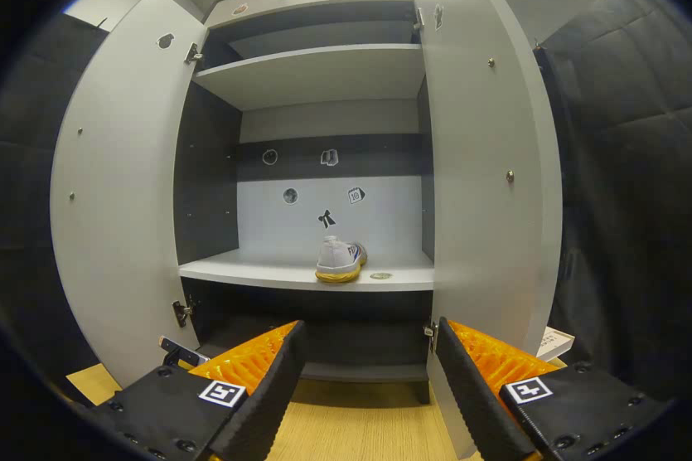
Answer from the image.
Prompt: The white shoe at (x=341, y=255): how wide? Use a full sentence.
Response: The width of the white shoe at (x=341, y=255) is 6.6 cm.

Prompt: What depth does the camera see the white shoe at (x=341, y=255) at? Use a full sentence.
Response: From the lens, the white shoe at (x=341, y=255) is about 38.3 cm away.

